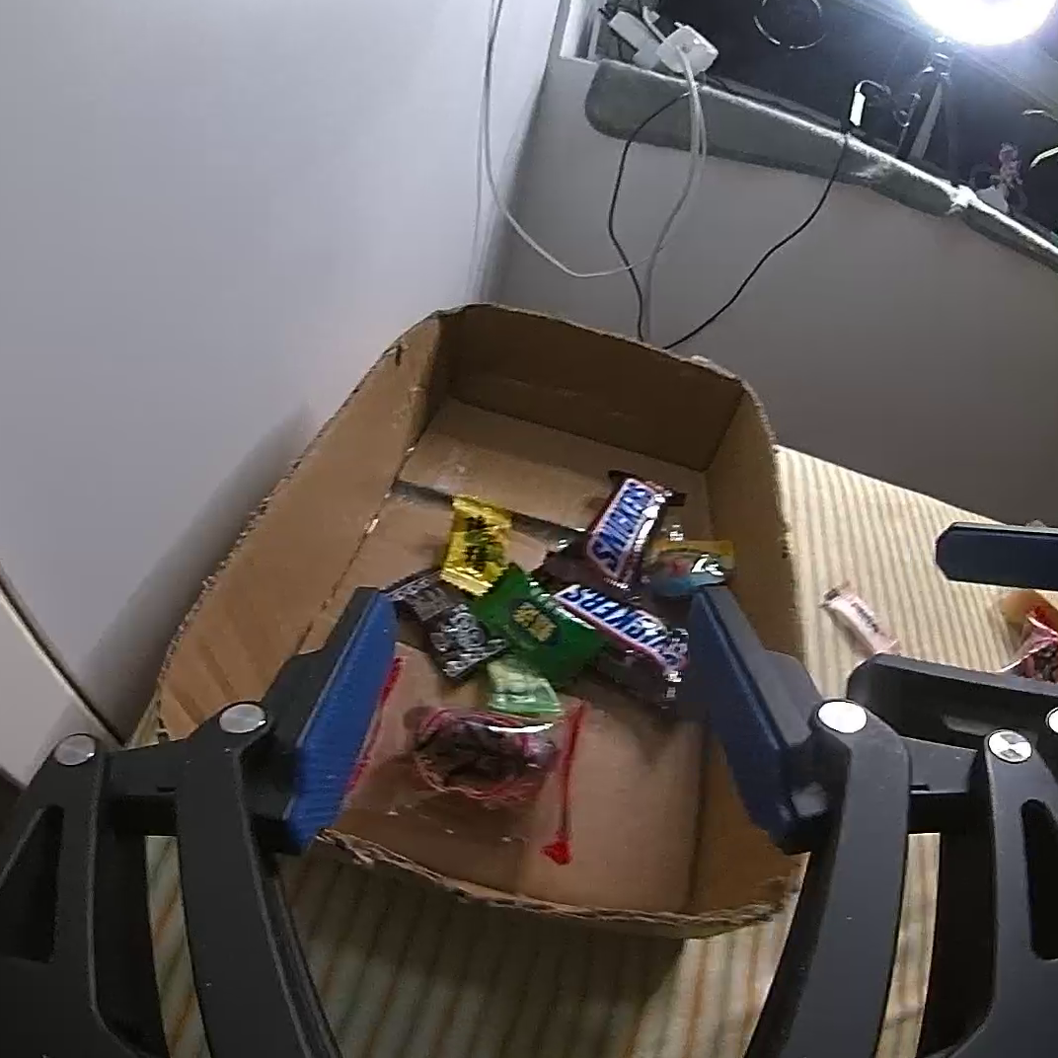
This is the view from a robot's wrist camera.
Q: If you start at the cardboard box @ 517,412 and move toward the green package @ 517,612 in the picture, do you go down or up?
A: Down.
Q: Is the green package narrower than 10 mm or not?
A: Nope.
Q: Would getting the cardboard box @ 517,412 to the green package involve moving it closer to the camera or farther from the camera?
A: Closer.
